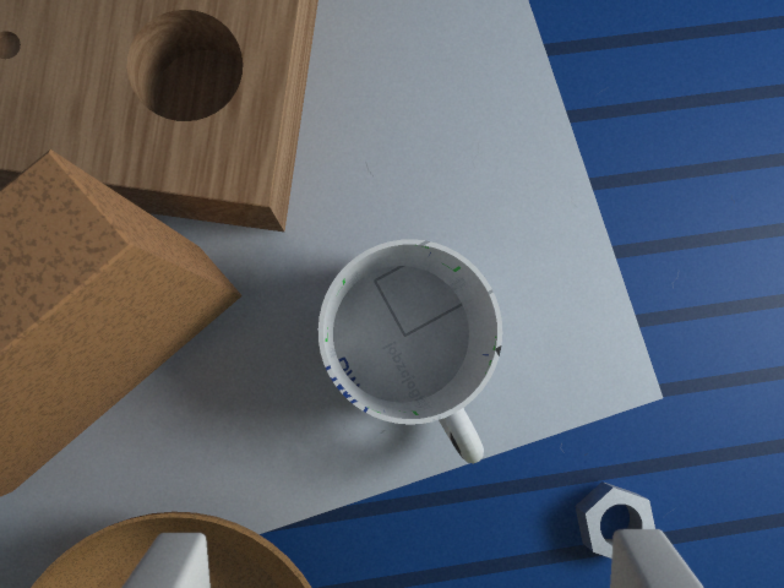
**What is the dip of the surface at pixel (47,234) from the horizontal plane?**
About 0 deg.

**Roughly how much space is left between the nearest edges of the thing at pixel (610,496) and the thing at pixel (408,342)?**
About 0.064 metres.

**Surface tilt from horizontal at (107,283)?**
About 90 deg.

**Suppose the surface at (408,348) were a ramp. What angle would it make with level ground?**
About 0 deg.

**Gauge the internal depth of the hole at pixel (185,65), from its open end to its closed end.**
About 0.043 metres.

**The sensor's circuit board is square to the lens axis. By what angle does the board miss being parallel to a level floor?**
About 5 deg.

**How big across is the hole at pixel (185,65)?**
About 0.048 metres.

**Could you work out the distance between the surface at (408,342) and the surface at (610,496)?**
About 0.122 metres.

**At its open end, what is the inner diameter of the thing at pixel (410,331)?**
About 0.073 metres.

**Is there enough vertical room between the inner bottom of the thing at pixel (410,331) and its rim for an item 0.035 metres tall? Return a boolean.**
True

